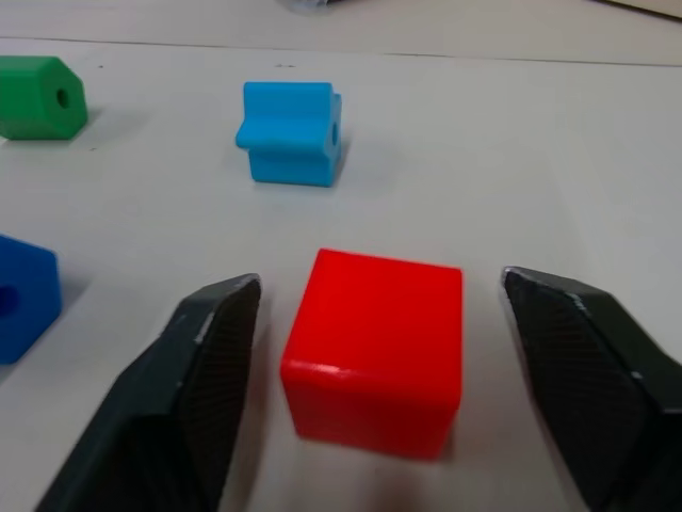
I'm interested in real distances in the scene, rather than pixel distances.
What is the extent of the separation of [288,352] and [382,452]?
1.25 inches

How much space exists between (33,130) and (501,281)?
0.589ft

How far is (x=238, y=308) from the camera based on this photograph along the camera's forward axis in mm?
87

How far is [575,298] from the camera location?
74 millimetres

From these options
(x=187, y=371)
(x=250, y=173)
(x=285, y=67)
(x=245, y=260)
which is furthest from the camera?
(x=285, y=67)

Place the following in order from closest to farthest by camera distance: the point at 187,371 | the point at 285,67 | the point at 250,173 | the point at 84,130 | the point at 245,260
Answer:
the point at 187,371 < the point at 245,260 < the point at 250,173 < the point at 84,130 < the point at 285,67

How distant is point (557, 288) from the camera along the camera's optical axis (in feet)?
0.263

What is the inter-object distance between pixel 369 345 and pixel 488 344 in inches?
1.52

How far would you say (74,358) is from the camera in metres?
0.098

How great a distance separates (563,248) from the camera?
0.389 feet

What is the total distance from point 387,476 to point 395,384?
0.026 m

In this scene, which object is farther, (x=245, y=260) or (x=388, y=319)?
(x=245, y=260)

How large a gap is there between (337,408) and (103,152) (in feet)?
0.476

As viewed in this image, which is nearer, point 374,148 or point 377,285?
point 377,285

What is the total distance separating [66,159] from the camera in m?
0.160

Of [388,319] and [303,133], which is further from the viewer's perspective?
[303,133]

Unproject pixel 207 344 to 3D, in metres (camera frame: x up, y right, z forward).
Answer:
(-0.015, -0.022, 0.070)

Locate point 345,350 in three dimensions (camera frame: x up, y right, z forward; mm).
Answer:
(-17, 1, 71)

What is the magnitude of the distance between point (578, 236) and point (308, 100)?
0.299 feet

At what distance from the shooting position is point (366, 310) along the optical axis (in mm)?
77

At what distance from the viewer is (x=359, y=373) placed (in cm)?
6.9

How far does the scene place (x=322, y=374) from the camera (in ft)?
0.226

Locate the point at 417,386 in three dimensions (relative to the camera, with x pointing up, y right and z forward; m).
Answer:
(-0.022, 0.012, 0.067)
